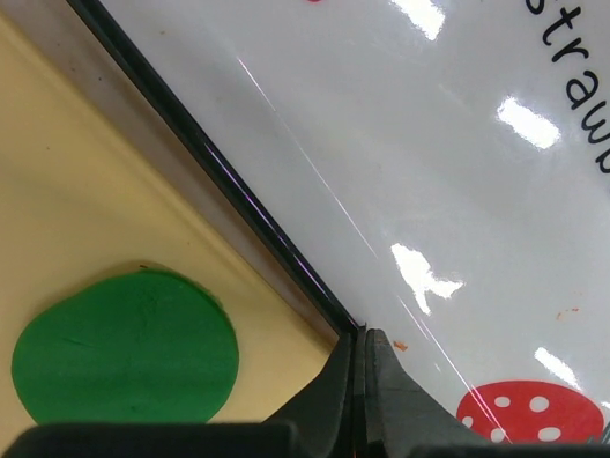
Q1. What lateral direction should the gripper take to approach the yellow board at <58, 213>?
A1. left

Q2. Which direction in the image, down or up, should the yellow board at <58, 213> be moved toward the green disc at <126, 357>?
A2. down

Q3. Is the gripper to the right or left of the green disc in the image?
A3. right

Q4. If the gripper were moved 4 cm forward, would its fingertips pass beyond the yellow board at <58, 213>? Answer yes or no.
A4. yes

